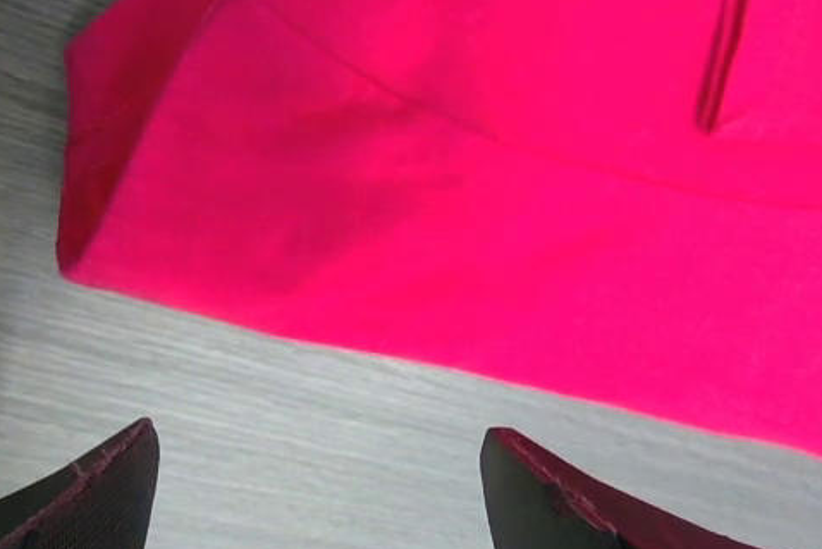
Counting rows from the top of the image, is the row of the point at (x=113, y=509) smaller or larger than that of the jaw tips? larger
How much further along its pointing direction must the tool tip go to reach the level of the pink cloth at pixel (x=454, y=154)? 7 cm
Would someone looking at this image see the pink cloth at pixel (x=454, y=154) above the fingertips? yes
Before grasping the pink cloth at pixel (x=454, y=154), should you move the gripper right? yes
